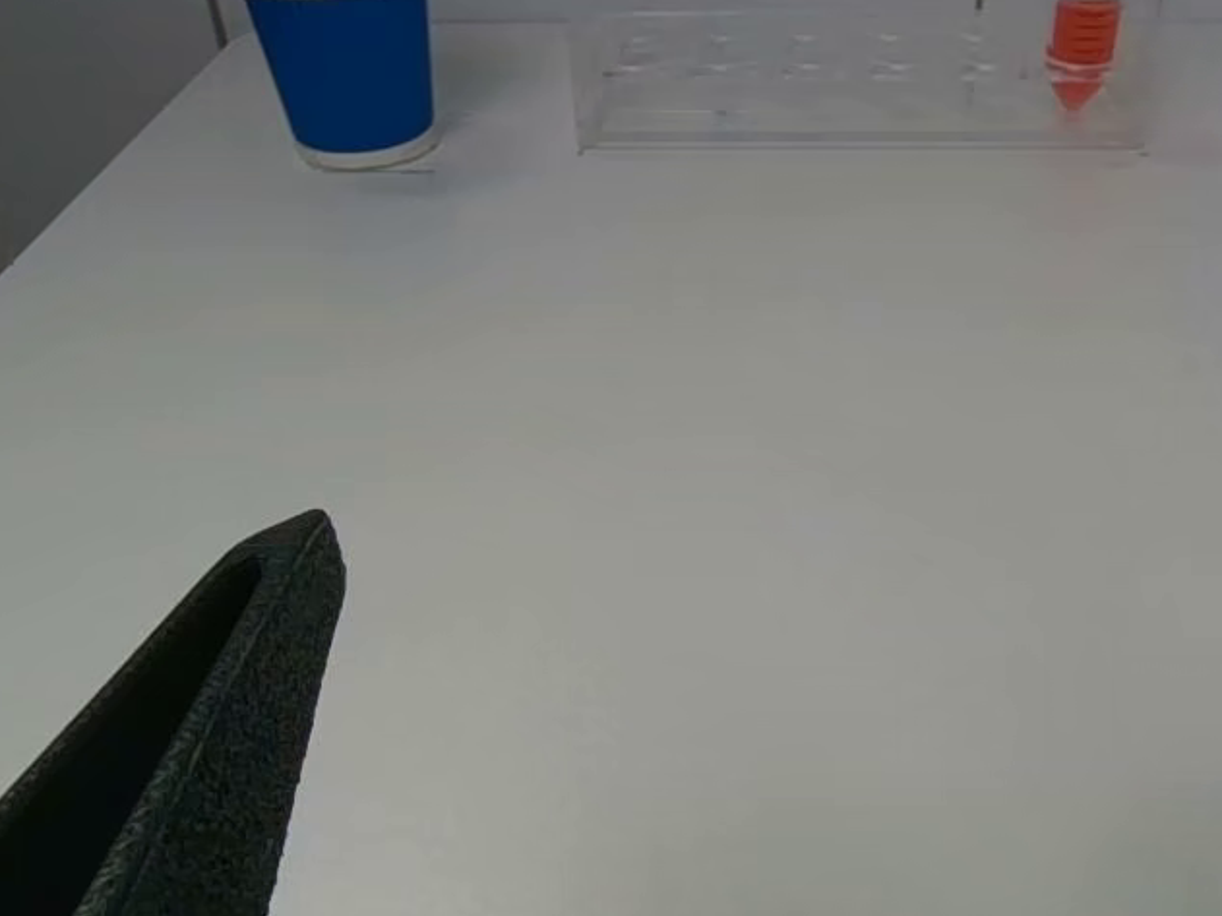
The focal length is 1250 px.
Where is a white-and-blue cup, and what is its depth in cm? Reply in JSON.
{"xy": [347, 31], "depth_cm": 47.8}
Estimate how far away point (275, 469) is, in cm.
35.2
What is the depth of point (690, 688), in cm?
28.7
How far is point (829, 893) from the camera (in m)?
0.24
